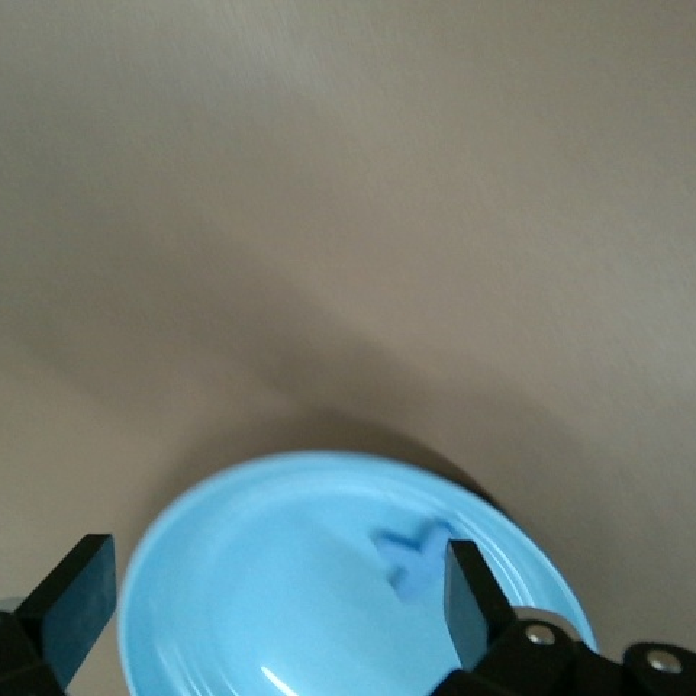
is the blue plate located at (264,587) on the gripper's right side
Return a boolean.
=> False
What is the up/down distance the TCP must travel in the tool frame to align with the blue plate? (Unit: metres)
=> down 0.049
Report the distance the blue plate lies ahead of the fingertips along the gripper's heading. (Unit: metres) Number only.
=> 0.081
